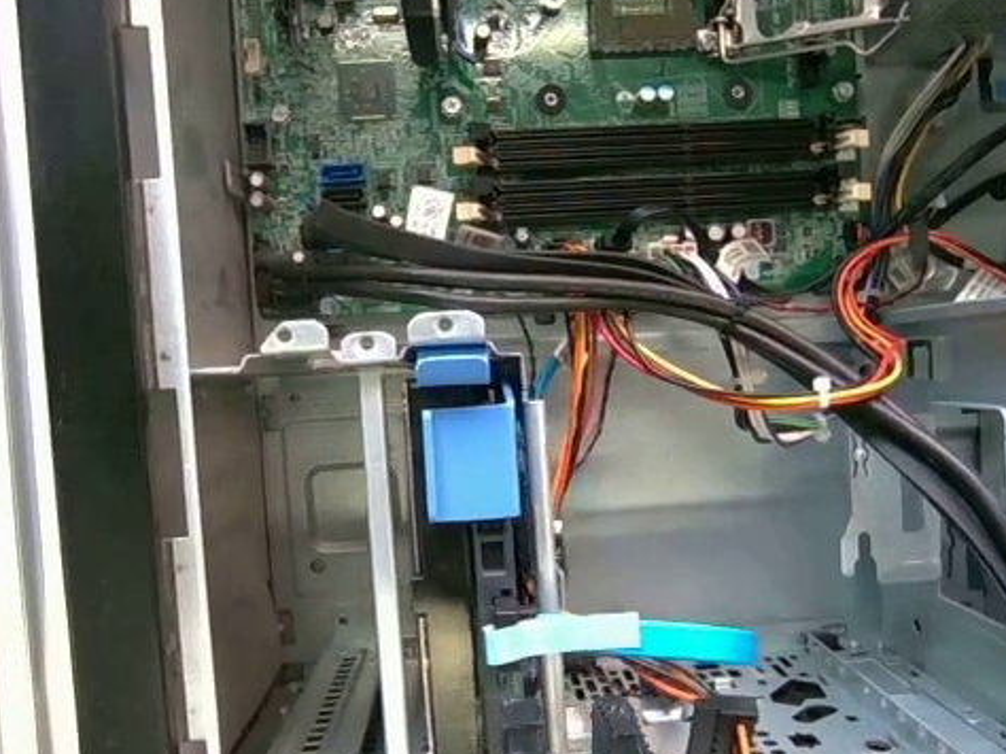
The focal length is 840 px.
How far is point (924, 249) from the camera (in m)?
0.295
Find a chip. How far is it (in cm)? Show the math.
Position in the image: (366, 86)
Endpoints: (367, 62), (367, 120)
Apparent size = 120 − 62 = 58 px
Physical size ≈ 2.2 cm
Depth = focal length × physical size ÷ apparent size = 840 × 2.2 ÷ 58 = 31.9 cm
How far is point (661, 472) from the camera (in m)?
0.357
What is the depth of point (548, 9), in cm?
32.6
